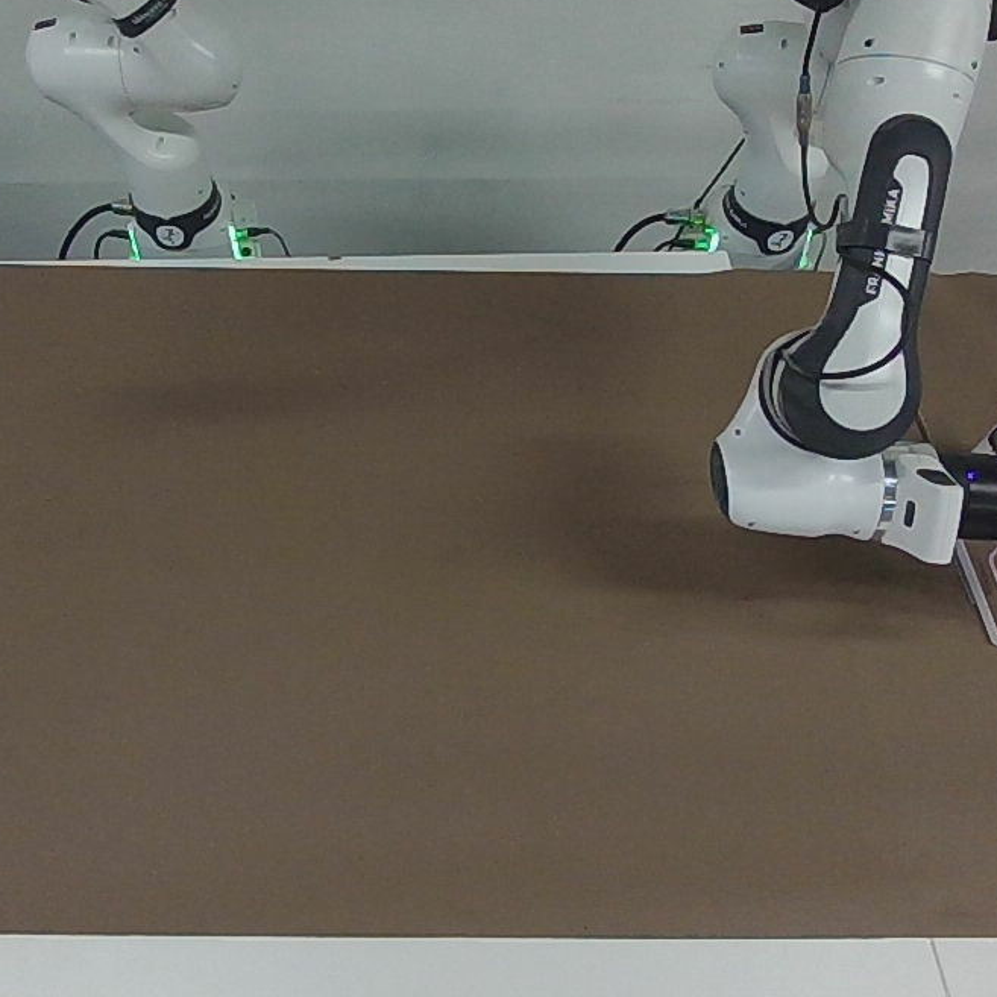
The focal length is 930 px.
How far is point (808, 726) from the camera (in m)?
0.89
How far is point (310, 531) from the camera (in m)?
1.01
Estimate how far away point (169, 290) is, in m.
1.21
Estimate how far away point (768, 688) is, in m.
0.92
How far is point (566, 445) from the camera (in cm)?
107.9
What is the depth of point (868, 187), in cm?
68.8
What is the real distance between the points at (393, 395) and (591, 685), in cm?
41.6
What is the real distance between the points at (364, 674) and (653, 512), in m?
0.36
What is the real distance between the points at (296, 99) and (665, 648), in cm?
126.6
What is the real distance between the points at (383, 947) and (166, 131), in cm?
97.7
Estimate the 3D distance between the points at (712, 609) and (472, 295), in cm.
51.0
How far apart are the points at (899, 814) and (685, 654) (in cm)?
23.0
